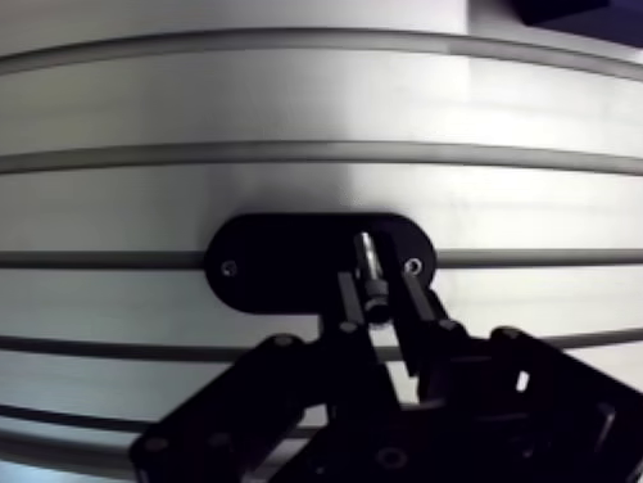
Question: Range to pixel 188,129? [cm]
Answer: About 20.7 cm from the camera.

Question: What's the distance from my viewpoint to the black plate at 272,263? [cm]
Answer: Around 21.4 cm.

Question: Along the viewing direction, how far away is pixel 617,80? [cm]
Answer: About 21.0 cm.

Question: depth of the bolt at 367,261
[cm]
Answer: It's about 19.0 cm away.

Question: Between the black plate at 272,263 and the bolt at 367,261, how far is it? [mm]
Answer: Estimated: 46 mm.

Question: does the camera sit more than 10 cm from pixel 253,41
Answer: yep

